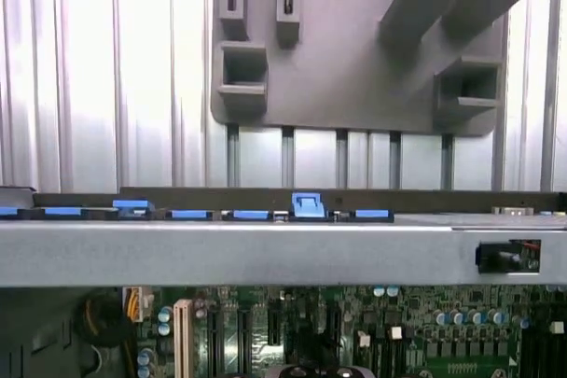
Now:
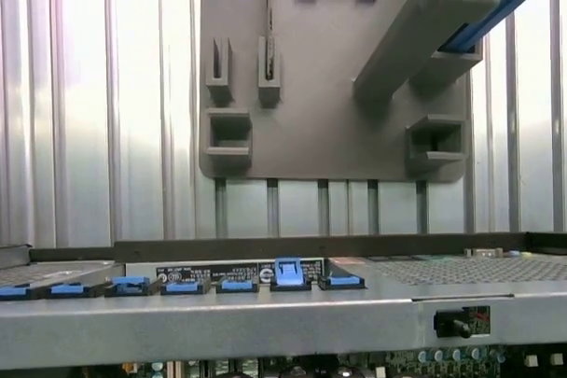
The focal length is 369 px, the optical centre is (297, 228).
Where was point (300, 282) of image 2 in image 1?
[321, 215]
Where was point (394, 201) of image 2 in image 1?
[418, 156]
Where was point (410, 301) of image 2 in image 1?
[450, 229]
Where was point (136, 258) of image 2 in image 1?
hidden
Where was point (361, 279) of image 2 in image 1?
[390, 212]
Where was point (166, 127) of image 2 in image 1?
[176, 66]
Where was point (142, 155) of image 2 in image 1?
[150, 96]
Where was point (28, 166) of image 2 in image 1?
[31, 106]
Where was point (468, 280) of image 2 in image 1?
[507, 223]
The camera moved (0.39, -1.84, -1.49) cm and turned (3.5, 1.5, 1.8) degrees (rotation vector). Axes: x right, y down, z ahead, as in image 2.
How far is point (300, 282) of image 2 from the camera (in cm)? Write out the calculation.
Same point in image 1: (321, 215)
Lens distortion: small
With the camera's turn undone = (321, 215) rotated by (-3.5, -1.5, -1.8) degrees = (311, 237)
Parallax in y = 237 - 282 = -45 px
Pixels from centre = 237 - 228 = 9 px
Depth = (focal length * move down - pixels from centre * move ahead) / parallax = (369 * (-1.84) - 9 * (-1.49)) / (-45) = (-678.96 - (-13.41)) / (-45) = -665.55 / (-45) = 14.8 cm
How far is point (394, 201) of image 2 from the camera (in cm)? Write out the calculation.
Same point in image 1: (418, 156)
Lens distortion: small
With the camera's turn undone = (418, 156) rotated by (-3.5, -1.5, -1.8) degrees = (404, 176)
Parallax in y = 176 - 201 = -25 px
Pixels from centre = 176 - 228 = -52 px
Depth = (focal length * move down - pixels from centre * move ahead) / parallax = (369 * (-1.84) - (-52) * (-1.49)) / (-25) = (-678.96 - 77.48) / (-25) = -756.44 / (-25) = 30.3 cm
